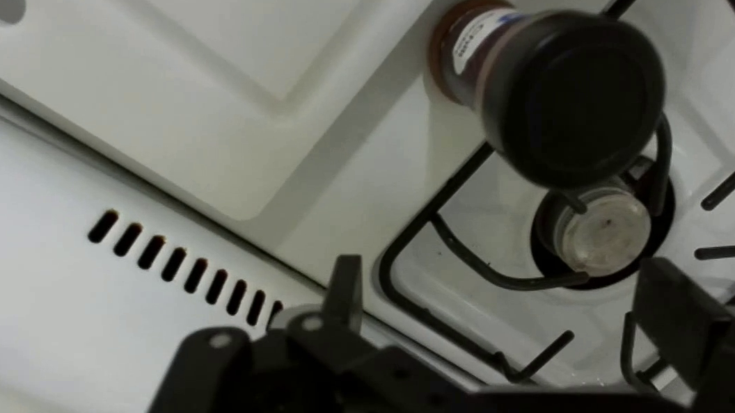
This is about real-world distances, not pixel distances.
**Question:** Between point <642, 5> and point <77, 363>, what's the distance?
**Answer:** 31.0 centimeters.

**Question:** Where along the depth axis is point <77, 363>, counting from the camera?
**Answer:** 19.4 centimeters.

**Question:** Say whether point <312, 232> is located less than 42 centimeters from the camera that shot this. Write 1 for yes and 0 for no.
**Answer:** 1

**Question:** What's the z-distance of point <452, 307> from the camera?
**Answer:** 32.8 centimeters.

**Question:** How much more distant from the viewpoint is point <590, 228> than point <612, 158>?
**Answer:** 16.4 centimeters.

**Question:** Which is nearest the camera out of point <634, 53> and point <642, 5>?
**Answer:** Point <634, 53>.

